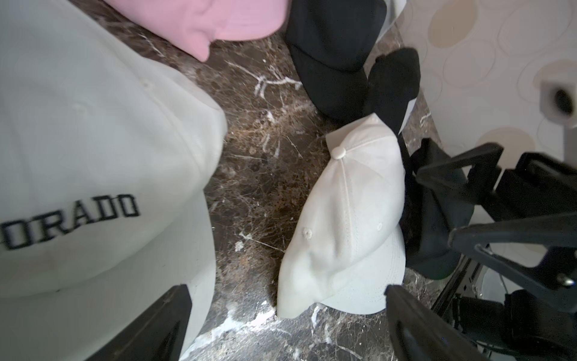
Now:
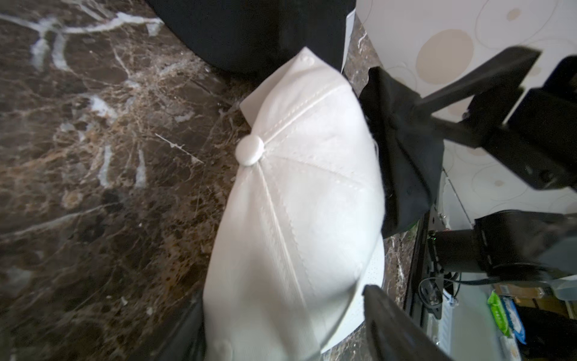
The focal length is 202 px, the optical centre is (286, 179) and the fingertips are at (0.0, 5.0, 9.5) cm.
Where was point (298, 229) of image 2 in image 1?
[355, 190]
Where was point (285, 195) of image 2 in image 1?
[351, 175]
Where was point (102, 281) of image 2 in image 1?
[253, 190]
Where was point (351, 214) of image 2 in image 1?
[382, 194]
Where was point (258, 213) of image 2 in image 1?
[337, 179]
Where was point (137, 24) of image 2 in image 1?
[291, 83]
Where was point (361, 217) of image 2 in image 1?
[387, 198]
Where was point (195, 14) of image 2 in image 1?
[319, 83]
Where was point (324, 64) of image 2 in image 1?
[384, 124]
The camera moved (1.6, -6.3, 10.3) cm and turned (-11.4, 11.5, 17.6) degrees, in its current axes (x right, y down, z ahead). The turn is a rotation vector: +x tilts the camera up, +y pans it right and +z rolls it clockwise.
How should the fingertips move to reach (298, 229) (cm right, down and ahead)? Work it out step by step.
Match in image 1: (355, 190)
Lens distortion: small
Corrected for the turn = (355, 190) rotated by (11.4, -11.5, -17.6) degrees = (307, 136)
Shift in y = 136 - 229 = -93 px
Pixels from centre = 136 - 179 = -43 px
Depth = (focal length · move down - pixels from centre · move ahead) / shift = (202 · (-6.3) - (-43) · 10.3) / (-93) = (-1272.6 - (-442.9)) / (-93) = -829.7 / (-93) = 8.9 cm
Right of the camera ≈ 0.5 cm
Down from the camera ≈ 2.0 cm
Offset = (right, down, depth) - fingertips = (0.5, 2.0, 8.9) - (0.0, 5.0, 9.5) = (0.5, -3.0, -0.6) cm
Would closing now pinch that exact spot? no
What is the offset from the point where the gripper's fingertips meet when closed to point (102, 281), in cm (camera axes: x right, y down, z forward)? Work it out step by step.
Match in image 1: (253, 190)
Lens distortion: small
Corrected for the turn = (253, 190) rotated by (11.4, -11.5, -17.6) degrees = (209, 166)
Shift in y = 166 - 281 = -115 px
Pixels from centre = 166 - 179 = -13 px
Depth = (focal length · move down - pixels from centre · move ahead) / shift = (202 · (-6.3) - (-13) · 10.3) / (-115) = (-1272.6 - (-133.9)) / (-115) = -1138.7 / (-115) = 9.9 cm
Right of the camera ≈ -9.0 cm
Down from the camera ≈ 4.7 cm
Offset = (right, down, depth) - fingertips = (-9.0, 4.7, 9.9) - (0.0, 5.0, 9.5) = (-9.0, -0.3, 0.4) cm
Would closing now pinch that exact spot? no
